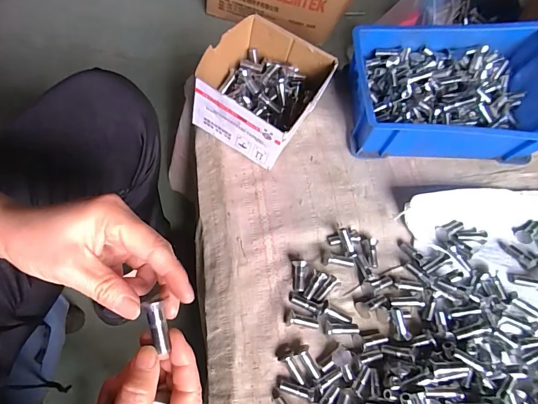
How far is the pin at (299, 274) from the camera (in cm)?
43.2
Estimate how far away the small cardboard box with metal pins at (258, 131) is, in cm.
49.8
